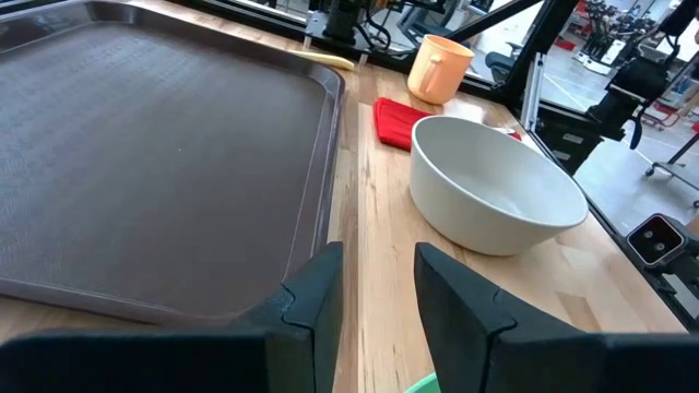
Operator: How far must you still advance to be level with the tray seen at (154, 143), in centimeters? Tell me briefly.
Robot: 21.0 cm in the pointing direction.
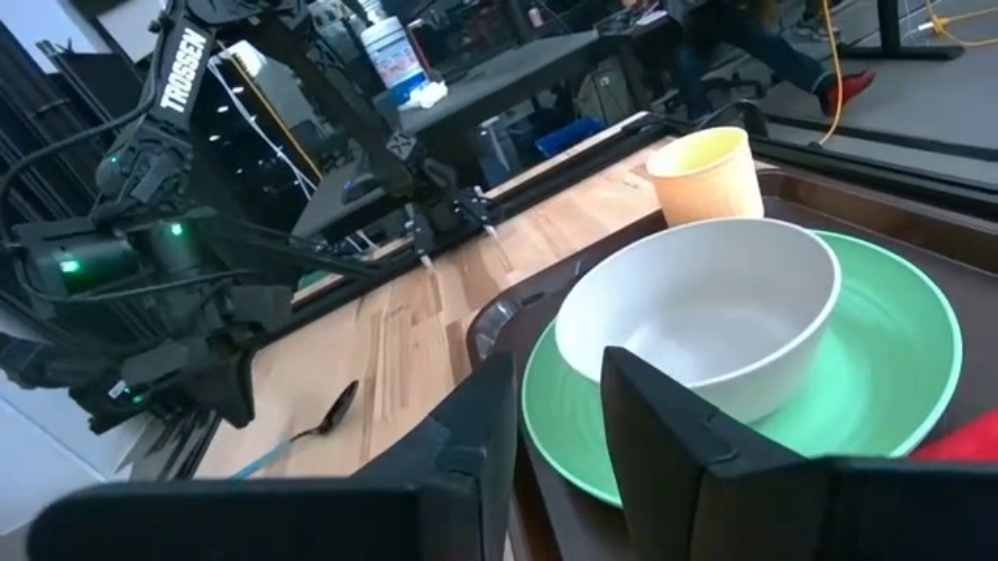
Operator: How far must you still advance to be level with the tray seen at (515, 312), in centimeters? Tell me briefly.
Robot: 38.4 cm in the pointing direction.
